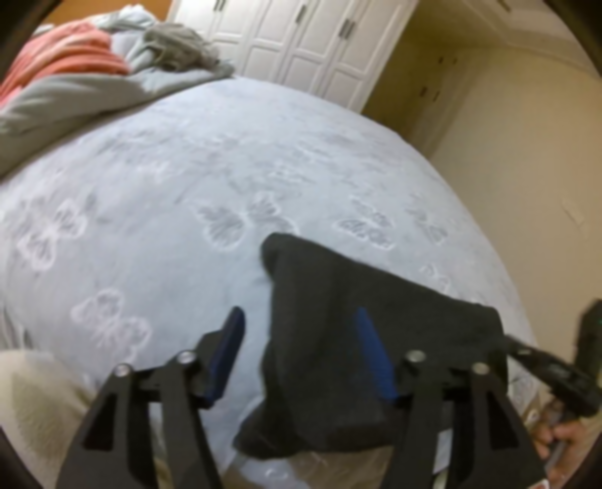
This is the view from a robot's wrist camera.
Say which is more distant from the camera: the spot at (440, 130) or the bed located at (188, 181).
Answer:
The spot at (440, 130)
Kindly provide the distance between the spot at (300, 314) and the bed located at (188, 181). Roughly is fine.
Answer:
23 cm
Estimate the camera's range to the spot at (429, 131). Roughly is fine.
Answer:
249 cm
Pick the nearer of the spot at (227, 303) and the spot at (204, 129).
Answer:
The spot at (227, 303)
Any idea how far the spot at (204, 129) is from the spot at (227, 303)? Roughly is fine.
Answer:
42 cm
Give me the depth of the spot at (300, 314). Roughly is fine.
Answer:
19 cm
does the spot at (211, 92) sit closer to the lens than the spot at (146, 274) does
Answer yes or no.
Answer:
No
